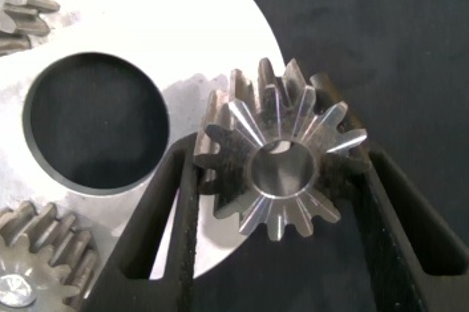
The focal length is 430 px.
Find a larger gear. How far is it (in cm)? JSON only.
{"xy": [267, 140], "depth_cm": 10.2}
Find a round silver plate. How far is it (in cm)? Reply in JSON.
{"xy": [161, 11], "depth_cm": 13.4}
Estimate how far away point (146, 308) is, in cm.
7.0
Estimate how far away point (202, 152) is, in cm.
10.3
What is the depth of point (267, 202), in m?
0.108
